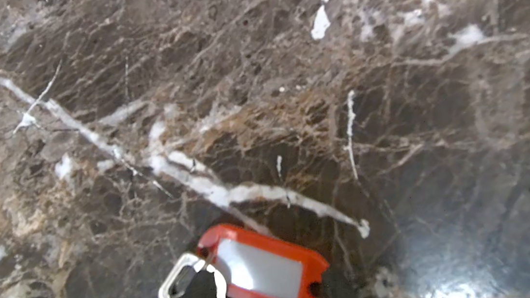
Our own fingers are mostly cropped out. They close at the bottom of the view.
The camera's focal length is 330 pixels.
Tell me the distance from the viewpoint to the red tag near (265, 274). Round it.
4 in
